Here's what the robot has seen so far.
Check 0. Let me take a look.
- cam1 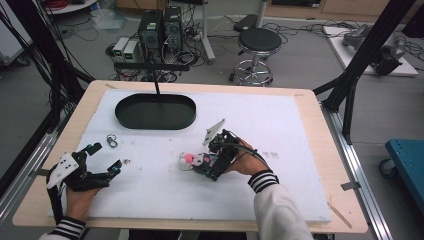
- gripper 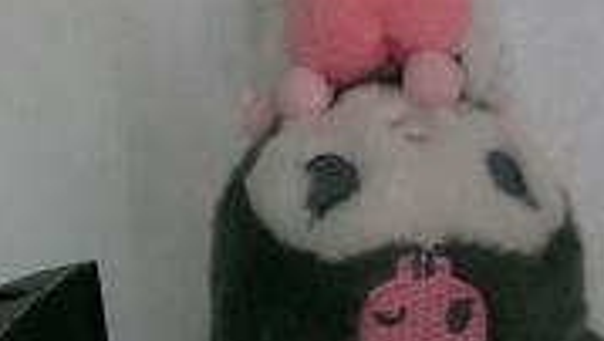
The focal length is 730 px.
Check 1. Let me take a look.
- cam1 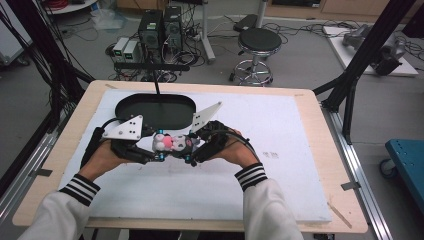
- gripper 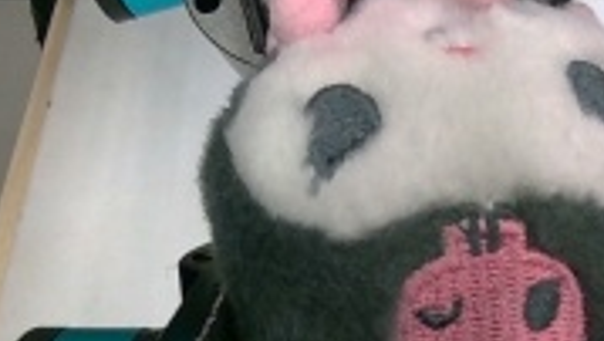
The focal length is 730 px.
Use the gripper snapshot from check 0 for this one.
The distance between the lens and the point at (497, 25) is 0.18 m.
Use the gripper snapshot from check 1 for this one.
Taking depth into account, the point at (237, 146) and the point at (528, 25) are 0.03 m apart.
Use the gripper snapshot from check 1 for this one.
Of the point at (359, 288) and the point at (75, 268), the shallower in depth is the point at (359, 288).
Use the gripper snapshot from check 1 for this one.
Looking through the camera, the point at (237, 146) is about 0.07 m away.
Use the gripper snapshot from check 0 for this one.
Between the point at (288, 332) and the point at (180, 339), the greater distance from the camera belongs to the point at (180, 339).
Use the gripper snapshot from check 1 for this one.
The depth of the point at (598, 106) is 0.06 m.
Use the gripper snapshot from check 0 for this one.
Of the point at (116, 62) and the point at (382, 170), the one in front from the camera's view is the point at (382, 170).
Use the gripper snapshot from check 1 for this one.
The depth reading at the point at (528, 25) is 0.07 m.
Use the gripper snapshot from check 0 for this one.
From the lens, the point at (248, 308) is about 0.11 m away.
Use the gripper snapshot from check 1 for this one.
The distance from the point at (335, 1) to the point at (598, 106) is 0.03 m.
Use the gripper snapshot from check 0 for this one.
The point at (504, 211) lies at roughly 0.11 m from the camera.
